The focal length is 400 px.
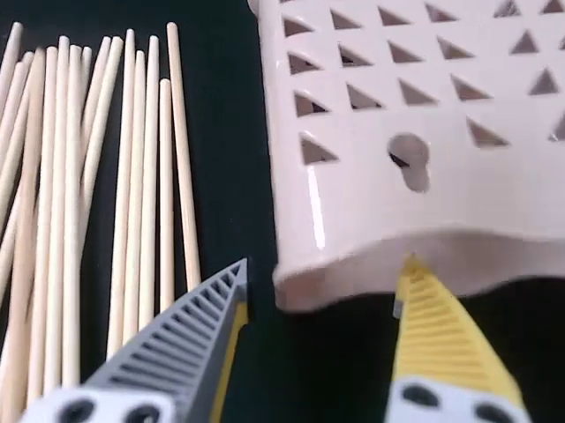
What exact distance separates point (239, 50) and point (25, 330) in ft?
0.59

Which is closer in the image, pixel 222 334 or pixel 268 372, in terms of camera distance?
pixel 222 334

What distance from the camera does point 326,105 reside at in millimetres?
140

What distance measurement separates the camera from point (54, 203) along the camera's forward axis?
0.19 m

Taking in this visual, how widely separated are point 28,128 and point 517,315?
24.6cm

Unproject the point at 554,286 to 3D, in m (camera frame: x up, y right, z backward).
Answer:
(-0.033, 0.120, -0.176)

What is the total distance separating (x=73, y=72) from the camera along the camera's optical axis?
0.22 m

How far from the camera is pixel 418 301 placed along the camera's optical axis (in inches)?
4.32

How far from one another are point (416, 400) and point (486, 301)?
4.56 inches

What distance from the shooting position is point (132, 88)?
0.715 feet

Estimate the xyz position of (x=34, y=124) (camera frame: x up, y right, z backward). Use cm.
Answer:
(4.4, -12.5, -20.3)

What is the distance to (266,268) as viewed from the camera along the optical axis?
183 millimetres

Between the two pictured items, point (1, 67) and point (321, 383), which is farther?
point (1, 67)

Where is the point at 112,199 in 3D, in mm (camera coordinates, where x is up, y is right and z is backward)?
(6, -82, -194)

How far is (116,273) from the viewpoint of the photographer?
17.7cm

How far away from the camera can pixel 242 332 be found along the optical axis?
17.2 cm

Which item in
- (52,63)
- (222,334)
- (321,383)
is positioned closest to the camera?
(222,334)

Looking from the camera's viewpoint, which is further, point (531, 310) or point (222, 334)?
point (531, 310)

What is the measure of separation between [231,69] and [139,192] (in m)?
0.09

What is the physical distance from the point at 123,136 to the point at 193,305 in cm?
13.1

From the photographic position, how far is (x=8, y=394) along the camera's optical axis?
157mm

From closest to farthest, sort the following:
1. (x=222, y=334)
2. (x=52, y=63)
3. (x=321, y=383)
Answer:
1. (x=222, y=334)
2. (x=321, y=383)
3. (x=52, y=63)

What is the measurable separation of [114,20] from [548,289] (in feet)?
0.89
